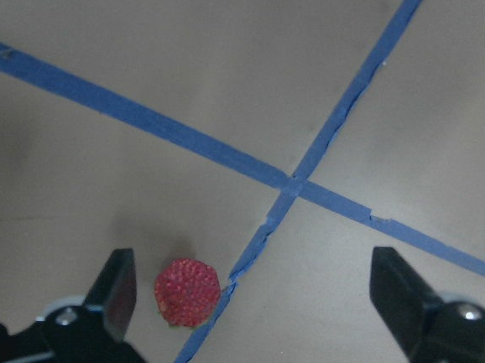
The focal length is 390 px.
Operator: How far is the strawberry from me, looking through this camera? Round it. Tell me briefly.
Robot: About 7 inches.
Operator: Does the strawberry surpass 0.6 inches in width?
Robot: yes
